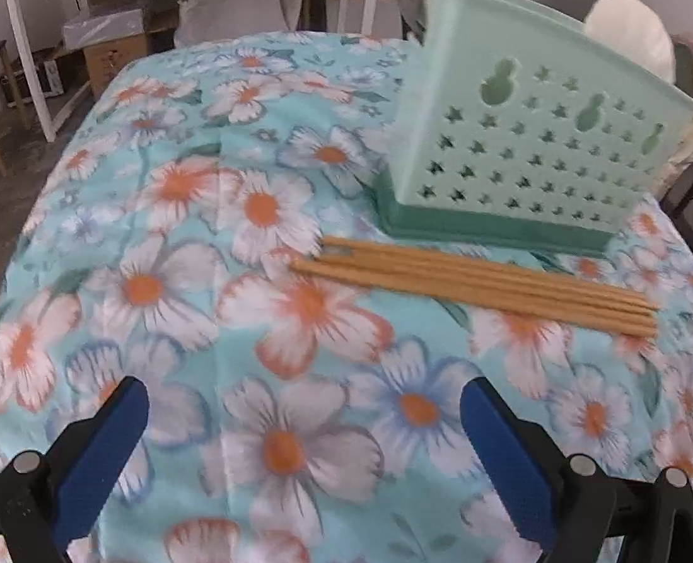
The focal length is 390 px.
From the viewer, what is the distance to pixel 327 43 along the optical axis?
0.35 m

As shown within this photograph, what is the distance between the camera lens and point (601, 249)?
0.24 meters

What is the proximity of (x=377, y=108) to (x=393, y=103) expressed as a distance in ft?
0.06

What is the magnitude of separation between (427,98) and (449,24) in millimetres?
37

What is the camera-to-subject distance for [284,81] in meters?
0.28

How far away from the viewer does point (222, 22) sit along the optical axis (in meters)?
1.16

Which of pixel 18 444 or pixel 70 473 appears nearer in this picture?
pixel 70 473

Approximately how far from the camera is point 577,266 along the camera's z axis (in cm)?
23.3

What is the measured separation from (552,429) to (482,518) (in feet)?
0.18

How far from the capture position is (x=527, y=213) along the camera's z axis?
0.21 meters

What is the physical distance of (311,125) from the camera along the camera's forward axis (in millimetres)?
248

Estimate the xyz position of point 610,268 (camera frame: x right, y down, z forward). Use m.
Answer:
(0.197, -0.008, 0.239)

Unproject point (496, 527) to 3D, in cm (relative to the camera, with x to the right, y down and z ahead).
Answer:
(6.4, 9.8, 12.6)

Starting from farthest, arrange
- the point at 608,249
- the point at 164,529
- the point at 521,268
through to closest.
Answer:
the point at 608,249 → the point at 521,268 → the point at 164,529

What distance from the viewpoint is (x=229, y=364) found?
148 mm

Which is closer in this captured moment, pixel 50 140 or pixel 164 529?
pixel 164 529

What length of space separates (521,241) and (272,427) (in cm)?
18.5

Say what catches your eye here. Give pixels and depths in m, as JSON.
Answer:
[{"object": "mint-green perforated utensil holder", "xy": [527, 124], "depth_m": 0.166}]
